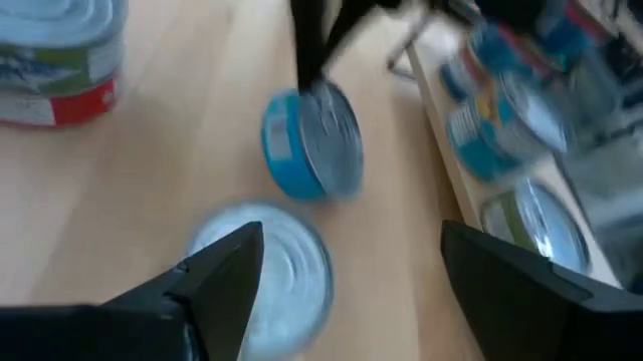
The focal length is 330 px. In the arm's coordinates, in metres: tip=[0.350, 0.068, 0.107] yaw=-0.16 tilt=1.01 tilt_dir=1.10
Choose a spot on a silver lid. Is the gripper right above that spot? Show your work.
Silver lid: pixel (332, 138)
Where the gripper would land: (269, 292)
Offset right in the picture ~ 0.027 m
Offset up in the picture ~ 0.101 m
Picture right, in the arm's axes = (cos(yaw), sin(yaw)) = (cos(-0.16), sin(-0.16)) = (0.987, -0.159)
Picture up, in the arm's axes = (-sin(yaw), cos(yaw)) = (0.159, 0.987)
Move = offset right * picture right + offset up * picture up = 0.027 * (0.987, -0.159) + 0.101 * (0.159, 0.987) = (0.043, 0.095) m
New position = tip + move = (0.350, 0.068) + (0.043, 0.095) = (0.393, 0.163) m
Distance to move = sqrt(0.043**2 + 0.095**2) = 0.104 m
Lined up (within 0.02 m)? 0.104 >= 0.02, so no
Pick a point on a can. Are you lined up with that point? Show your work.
Can: pixel (527, 219)
Where the gripper would land: (269, 292)
Offset right in the picture ~ 0.183 m
Offset up in the picture ~ 0.066 m
Picture right, in the arm's axes = (cos(yaw), sin(yaw)) = (cos(-0.16), sin(-0.16)) = (0.987, -0.159)
Picture up, in the arm's axes = (-sin(yaw), cos(yaw)) = (0.159, 0.987)
Move = offset right * picture right + offset up * picture up = 0.183 * (0.987, -0.159) + 0.066 * (0.159, 0.987) = (0.191, 0.036) m
New position = tip + move = (0.350, 0.068) + (0.191, 0.036) = (0.541, 0.104) m
Distance to move = sqrt(0.191**2 + 0.036**2) = 0.194 m
Lined up (within 0.02 m)? 0.194 >= 0.02, so no
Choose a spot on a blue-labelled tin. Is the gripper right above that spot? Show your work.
Blue-labelled tin: pixel (311, 138)
Where the gripper would land: (269, 292)
Offset right in the picture ~ 0.009 m
Offset up in the picture ~ 0.089 m
Picture right, in the arm's axes = (cos(yaw), sin(yaw)) = (cos(-0.16), sin(-0.16)) = (0.987, -0.159)
Picture up, in the arm's axes = (-sin(yaw), cos(yaw)) = (0.159, 0.987)
Move = offset right * picture right + offset up * picture up = 0.009 * (0.987, -0.159) + 0.089 * (0.159, 0.987) = (0.023, 0.086) m
New position = tip + move = (0.350, 0.068) + (0.023, 0.086) = (0.373, 0.154) m
Distance to move = sqrt(0.023**2 + 0.086**2) = 0.089 m
Lined up (within 0.02 m)? 0.089 >= 0.02, so no
